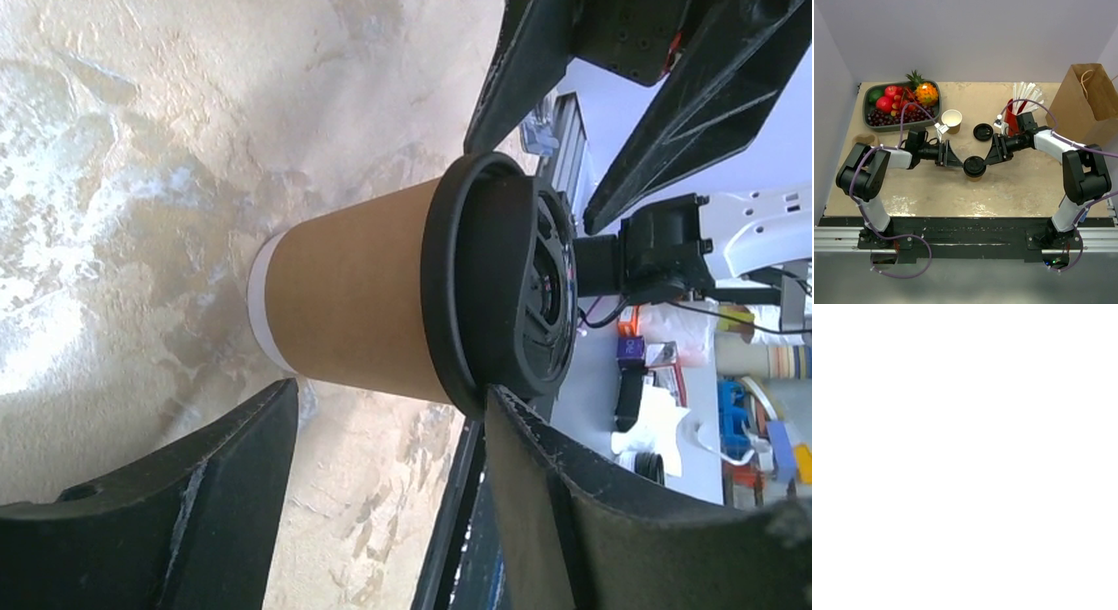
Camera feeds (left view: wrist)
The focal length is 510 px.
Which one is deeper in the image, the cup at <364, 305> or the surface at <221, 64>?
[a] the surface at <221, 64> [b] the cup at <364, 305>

[a]

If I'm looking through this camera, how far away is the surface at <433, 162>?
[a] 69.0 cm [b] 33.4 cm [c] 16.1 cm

[b]

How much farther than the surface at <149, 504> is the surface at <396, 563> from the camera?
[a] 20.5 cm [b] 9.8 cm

[a]

